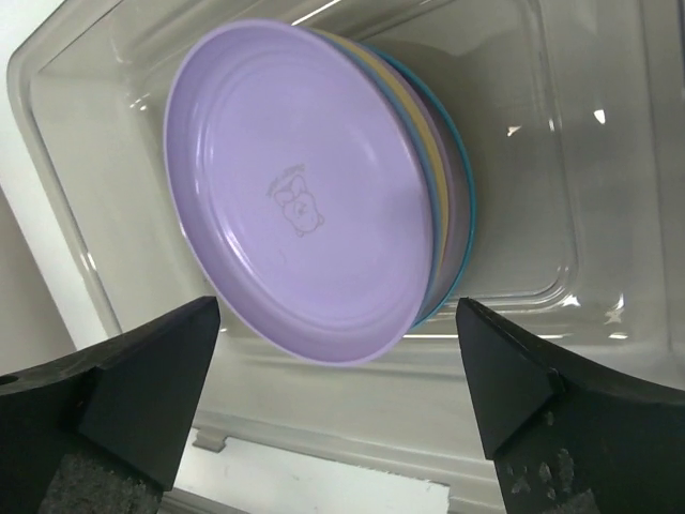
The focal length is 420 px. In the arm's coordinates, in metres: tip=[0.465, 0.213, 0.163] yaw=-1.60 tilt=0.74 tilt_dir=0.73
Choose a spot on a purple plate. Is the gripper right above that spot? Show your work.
Purple plate: pixel (298, 184)
Going straight down, the gripper lands at: (426, 245)
Gap right in the picture: about -0.084 m
Gap up in the picture: about 0.022 m
Picture right, in the arm's axes = (cos(yaw), sin(yaw)) = (cos(-1.60), sin(-1.60)) = (-0.029, -1.000)
Picture up, in the arm's axes = (-sin(yaw), cos(yaw)) = (1.000, -0.029)
Move = gap right * picture right + gap up * picture up = -0.084 * (-0.029, -1.000) + 0.022 * (1.000, -0.029) = (0.024, 0.083) m
Target = tip + move = (0.465, 0.213) + (0.024, 0.083) = (0.489, 0.296) m
Length of the move = sqrt(0.024^2 + 0.083^2) = 0.086 m
Lined up (within 0.02 m)? 0.086 >= 0.02, so no
